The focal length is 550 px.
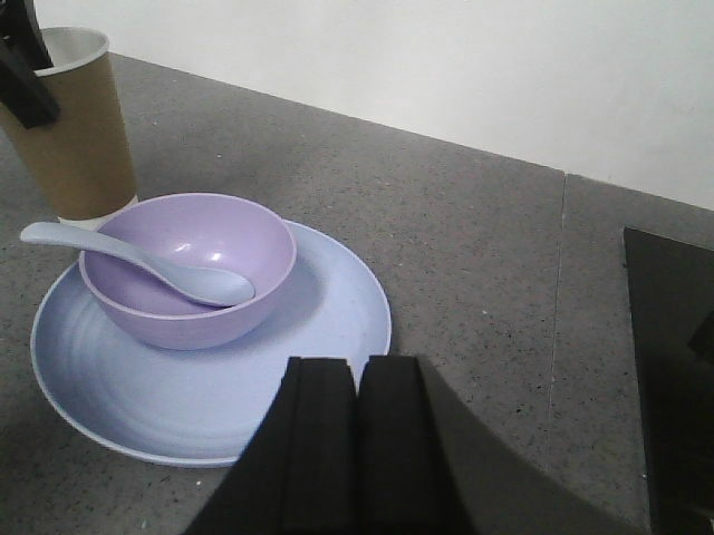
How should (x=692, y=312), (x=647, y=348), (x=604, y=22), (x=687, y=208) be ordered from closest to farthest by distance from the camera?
(x=647, y=348) → (x=692, y=312) → (x=604, y=22) → (x=687, y=208)

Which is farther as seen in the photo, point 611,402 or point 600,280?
point 600,280

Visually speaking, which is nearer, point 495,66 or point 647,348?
point 647,348

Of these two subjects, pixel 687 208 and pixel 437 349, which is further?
pixel 687 208

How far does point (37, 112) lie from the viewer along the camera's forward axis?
0.327 meters

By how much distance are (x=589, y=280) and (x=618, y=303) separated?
0.107ft

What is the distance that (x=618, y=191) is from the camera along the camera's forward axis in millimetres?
641

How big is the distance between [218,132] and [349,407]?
1.922 feet

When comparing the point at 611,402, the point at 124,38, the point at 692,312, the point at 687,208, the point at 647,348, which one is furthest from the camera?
the point at 124,38

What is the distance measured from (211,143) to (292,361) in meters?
0.541

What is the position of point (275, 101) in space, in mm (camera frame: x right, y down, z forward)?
(-107, -193, 722)

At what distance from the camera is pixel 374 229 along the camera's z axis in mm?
514

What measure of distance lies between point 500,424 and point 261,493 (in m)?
0.313

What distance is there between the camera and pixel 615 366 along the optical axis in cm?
41.2

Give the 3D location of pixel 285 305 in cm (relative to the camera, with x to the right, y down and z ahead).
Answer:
(-5.3, 4.1, 40.2)

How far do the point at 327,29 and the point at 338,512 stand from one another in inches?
26.31

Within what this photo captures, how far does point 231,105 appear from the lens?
27.45 inches

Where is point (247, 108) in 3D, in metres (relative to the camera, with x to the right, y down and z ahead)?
(-0.138, -0.178, 0.695)

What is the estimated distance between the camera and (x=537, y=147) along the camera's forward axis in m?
0.662

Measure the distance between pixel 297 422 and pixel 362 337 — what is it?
0.296 m

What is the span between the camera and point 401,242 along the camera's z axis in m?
0.503

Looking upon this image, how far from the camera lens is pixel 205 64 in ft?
2.457

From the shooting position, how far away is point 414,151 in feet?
2.161
